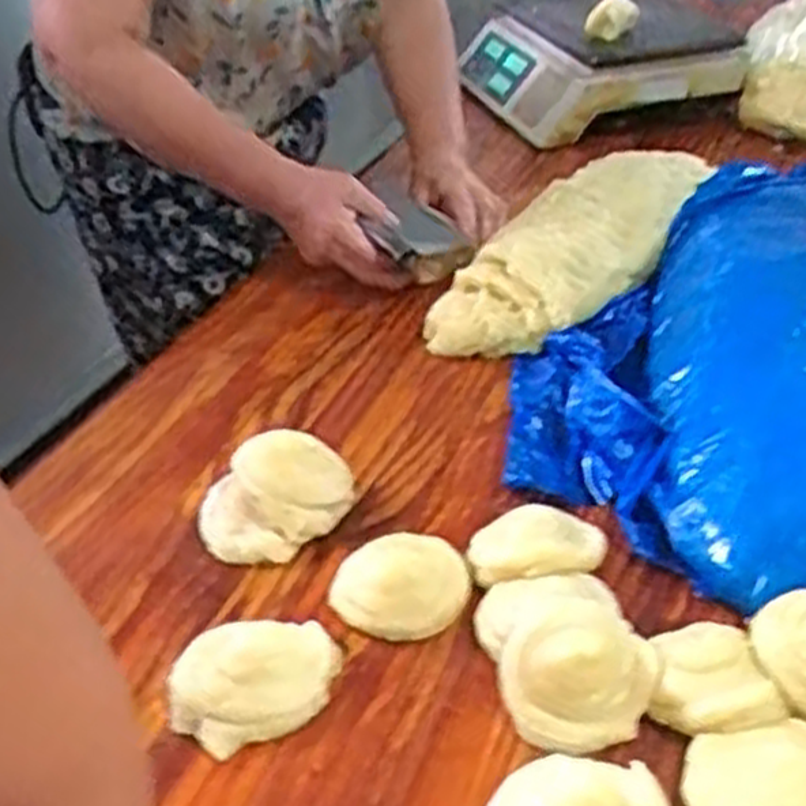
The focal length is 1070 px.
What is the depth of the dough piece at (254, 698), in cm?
58.8
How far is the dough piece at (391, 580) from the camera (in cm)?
65.5
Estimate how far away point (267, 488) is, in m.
0.681
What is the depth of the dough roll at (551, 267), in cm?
98.6
